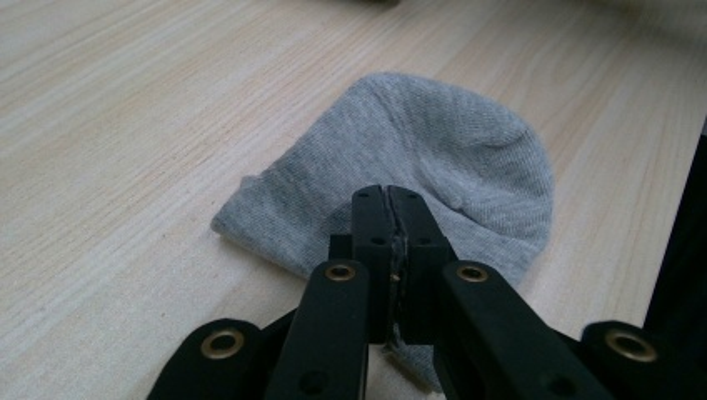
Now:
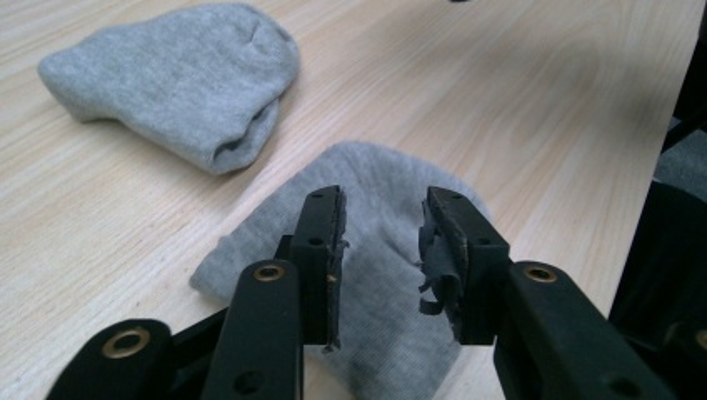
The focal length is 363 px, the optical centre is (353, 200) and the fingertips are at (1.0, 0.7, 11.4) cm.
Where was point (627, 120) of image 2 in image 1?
[679, 54]
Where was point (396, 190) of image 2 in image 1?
[434, 127]
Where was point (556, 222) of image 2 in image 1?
[604, 160]
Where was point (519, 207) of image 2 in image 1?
[564, 145]
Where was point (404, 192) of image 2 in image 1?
[443, 128]
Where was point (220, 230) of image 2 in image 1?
[248, 164]
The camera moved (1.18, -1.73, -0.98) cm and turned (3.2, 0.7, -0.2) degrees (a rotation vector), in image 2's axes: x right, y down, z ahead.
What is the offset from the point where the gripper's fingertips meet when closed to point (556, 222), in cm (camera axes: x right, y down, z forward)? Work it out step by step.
In image 1: (604, 160)
Lens distortion: small
With the camera's turn undone = (604, 160) rotated by (-3.2, -0.7, 0.2) degrees = (596, 182)
Parallax in x = 596 - 556 = 40 px
Pixels from centre = 596 - 353 = 243 px
Depth = (focal length × move right - pixels from centre × move ahead) / parallax = (363 × 1.18 - 243 × (-0.98)) / 40 = (428.34 - (-238.14)) / 40 = 666.48 / 40 = 16.7 cm
Right of the camera = (x - centre x) × depth / focal length = (556 - 353) × 16.7 / 363 = 9.3 cm
Down from the camera = (y - centre y) × depth / focal length = (222 - 200) × 16.7 / 363 = 1.0 cm
Offset = (right, down, depth) - fingertips = (9.3, 1.0, 16.7) - (1.0, 0.7, 11.4) = (8.3, 0.3, 5.3) cm
Between the fingers? no
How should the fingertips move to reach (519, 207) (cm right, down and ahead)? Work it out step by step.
In image 1: (564, 145)
Lens distortion: small
With the camera's turn undone = (564, 145) rotated by (-3.2, -0.7, 0.2) degrees = (557, 167)
Parallax in y = 167 - 207 = -40 px
Pixels from centre = 167 - 200 = -33 px
Depth = (focal length × move down - pixels from centre × move ahead) / parallax = (363 × (-1.73) - (-33) × (-0.98)) / (-40) = (-627.99 - 32.34) / (-40) = -660.33 / (-40) = 16.5 cm
Right of the camera = (x - centre x) × depth / focal length = (519 - 353) × 16.5 / 363 = 7.5 cm
Down from the camera = (y - centre y) × depth / focal length = (207 - 200) × 16.5 / 363 = 0.3 cm
Offset = (right, down, depth) - fingertips = (7.5, 0.3, 16.5) - (1.0, 0.7, 11.4) = (6.5, -0.4, 5.1) cm
Between the fingers? no
